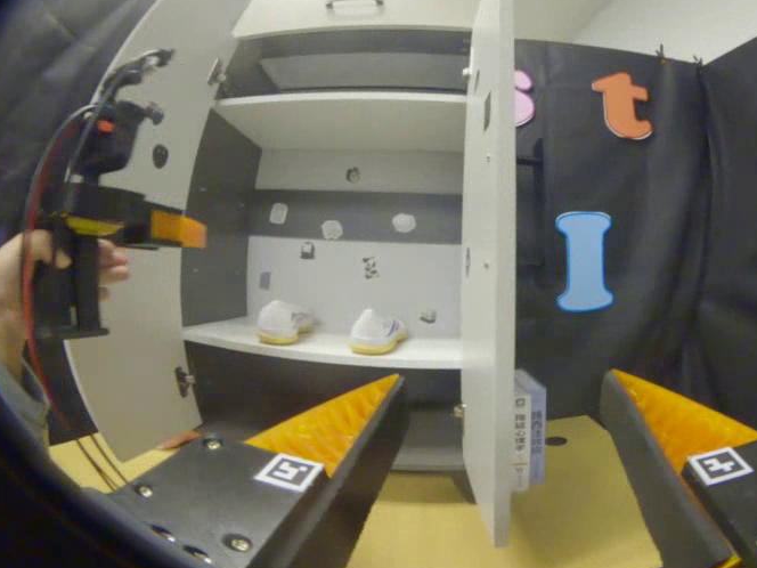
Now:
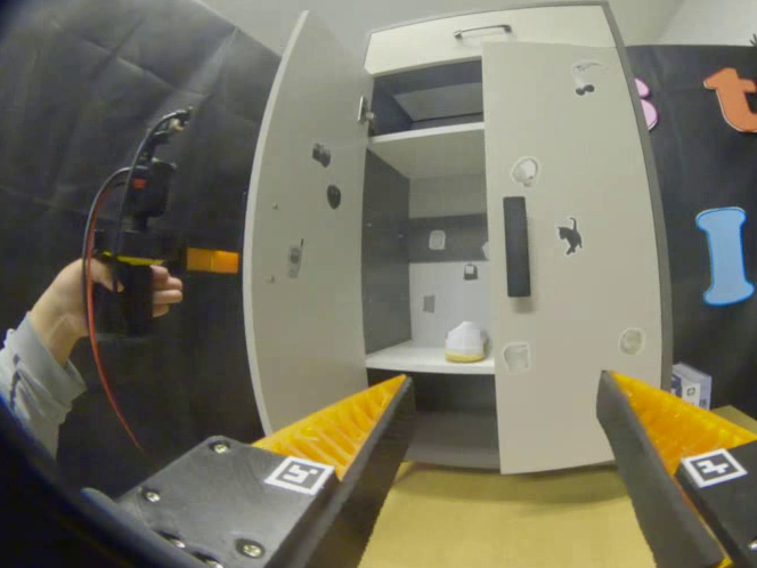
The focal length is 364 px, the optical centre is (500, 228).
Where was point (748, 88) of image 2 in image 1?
[638, 95]
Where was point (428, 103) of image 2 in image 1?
[288, 70]
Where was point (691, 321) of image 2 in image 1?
[540, 325]
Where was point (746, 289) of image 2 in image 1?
[604, 297]
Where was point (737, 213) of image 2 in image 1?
[602, 219]
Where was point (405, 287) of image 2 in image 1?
[242, 261]
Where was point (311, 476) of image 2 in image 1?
on the gripper
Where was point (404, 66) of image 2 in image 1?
[271, 31]
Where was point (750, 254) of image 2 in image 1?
[613, 263]
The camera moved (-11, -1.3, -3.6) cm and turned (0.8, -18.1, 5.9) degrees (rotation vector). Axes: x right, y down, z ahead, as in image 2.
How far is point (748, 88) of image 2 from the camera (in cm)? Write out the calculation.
Same point in image 1: (638, 95)
Lens distortion: too large to triangulate
Depth by eye ≈ 93.1 cm
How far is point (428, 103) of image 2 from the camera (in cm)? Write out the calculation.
Same point in image 1: (288, 70)
Lens distortion: too large to triangulate
Depth by eye ≈ 83.4 cm
